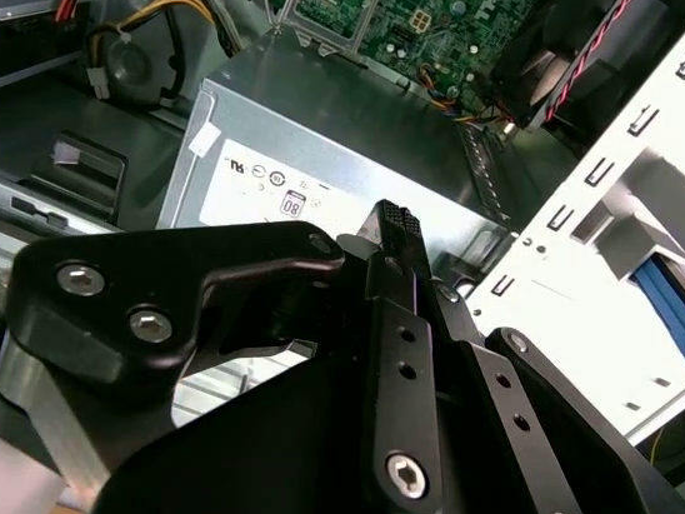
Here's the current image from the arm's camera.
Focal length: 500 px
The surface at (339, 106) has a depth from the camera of 9.3 inches.
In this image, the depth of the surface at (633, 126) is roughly 6.6 inches.
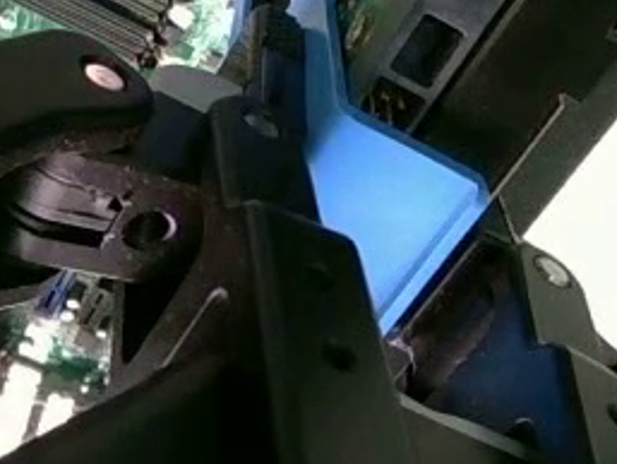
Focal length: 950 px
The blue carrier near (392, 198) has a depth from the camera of 5.3 inches.
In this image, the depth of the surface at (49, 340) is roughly 18.9 inches.
